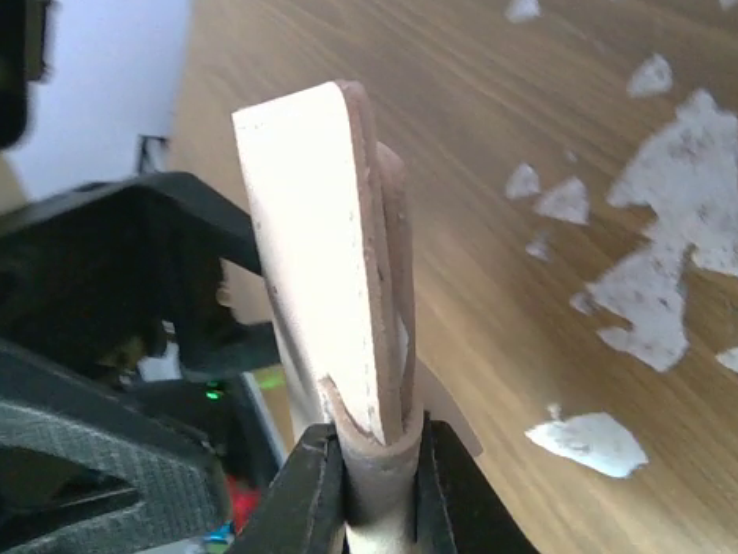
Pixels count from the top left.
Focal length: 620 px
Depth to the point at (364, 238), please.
7.0 cm.
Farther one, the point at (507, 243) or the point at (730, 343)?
The point at (507, 243).
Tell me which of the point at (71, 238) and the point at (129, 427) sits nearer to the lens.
The point at (129, 427).
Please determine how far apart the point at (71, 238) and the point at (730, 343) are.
15.8 cm.
